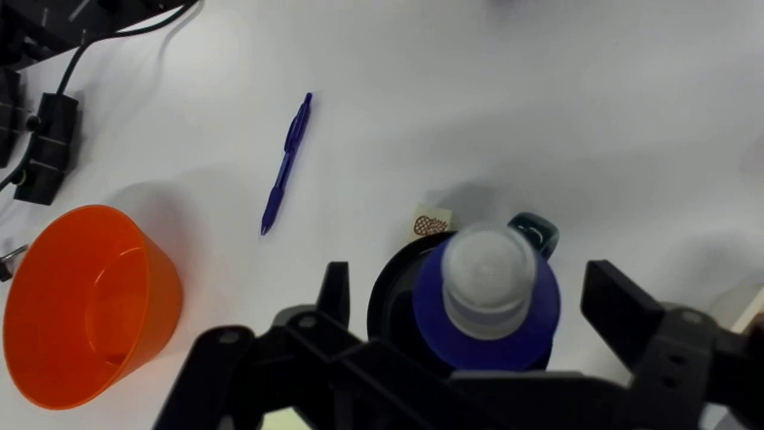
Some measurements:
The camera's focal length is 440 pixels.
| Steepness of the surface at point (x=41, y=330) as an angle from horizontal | 67° |
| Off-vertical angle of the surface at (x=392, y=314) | 52° |
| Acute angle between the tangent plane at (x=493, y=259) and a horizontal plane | 13° |
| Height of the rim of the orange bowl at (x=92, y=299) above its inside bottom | 60 mm |
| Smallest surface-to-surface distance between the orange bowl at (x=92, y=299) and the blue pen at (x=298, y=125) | 78 mm |
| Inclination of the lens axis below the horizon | 64° |
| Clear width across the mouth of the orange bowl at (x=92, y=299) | 159 mm |
